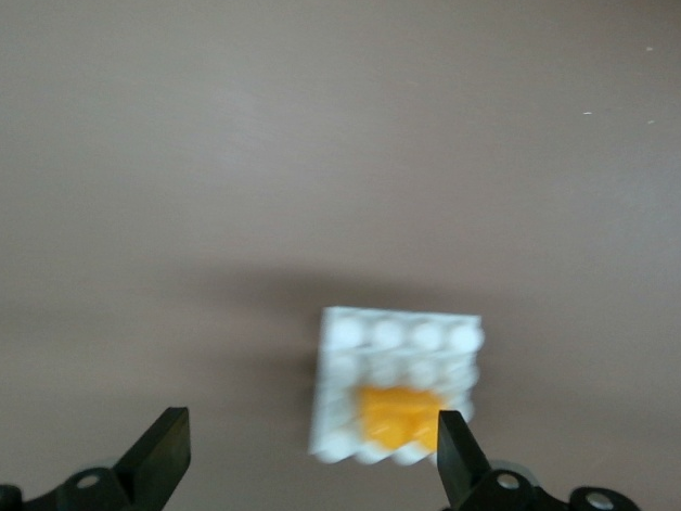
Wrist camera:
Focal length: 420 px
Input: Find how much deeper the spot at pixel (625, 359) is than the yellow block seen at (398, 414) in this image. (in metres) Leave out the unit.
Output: 0.051
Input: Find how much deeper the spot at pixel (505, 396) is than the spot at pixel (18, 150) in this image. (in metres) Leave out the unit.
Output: 0.068
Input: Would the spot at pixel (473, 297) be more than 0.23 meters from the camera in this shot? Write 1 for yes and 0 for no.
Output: 1
